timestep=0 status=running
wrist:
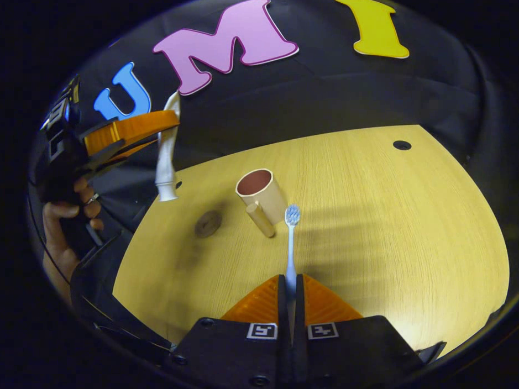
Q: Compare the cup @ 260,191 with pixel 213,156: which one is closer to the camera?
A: cup @ 260,191
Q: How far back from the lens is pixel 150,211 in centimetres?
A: 69.5
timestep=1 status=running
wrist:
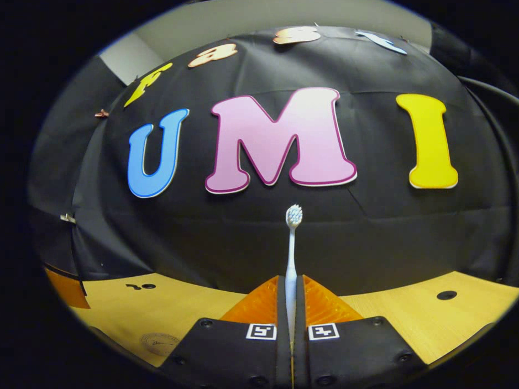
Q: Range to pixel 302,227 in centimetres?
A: 38.6
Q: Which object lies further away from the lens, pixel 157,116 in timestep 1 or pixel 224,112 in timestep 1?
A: pixel 157,116 in timestep 1
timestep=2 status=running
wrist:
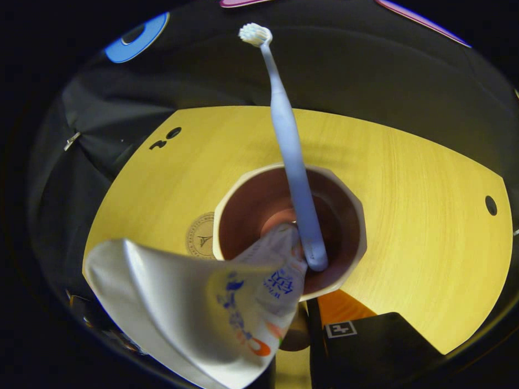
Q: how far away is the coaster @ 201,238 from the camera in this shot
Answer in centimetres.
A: 26.9
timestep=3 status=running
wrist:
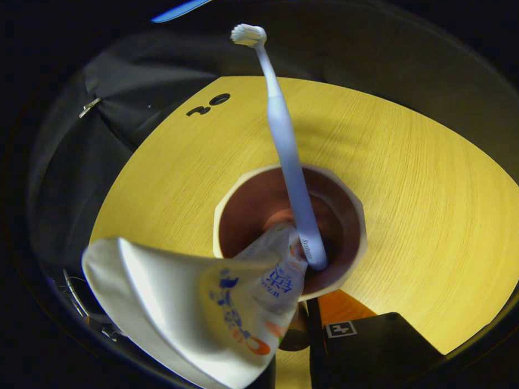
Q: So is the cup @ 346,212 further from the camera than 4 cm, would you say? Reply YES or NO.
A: YES
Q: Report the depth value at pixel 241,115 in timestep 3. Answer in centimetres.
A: 31.7
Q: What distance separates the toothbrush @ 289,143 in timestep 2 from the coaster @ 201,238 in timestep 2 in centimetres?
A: 24.3
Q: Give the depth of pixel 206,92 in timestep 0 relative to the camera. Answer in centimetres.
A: 44.6
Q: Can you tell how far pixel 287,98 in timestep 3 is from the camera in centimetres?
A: 31.1
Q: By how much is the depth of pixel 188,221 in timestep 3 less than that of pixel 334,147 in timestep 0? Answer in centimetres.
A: 24.1
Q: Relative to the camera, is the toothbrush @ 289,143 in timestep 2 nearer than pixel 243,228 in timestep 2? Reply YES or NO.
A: YES
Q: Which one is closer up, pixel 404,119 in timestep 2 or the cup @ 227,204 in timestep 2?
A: cup @ 227,204 in timestep 2
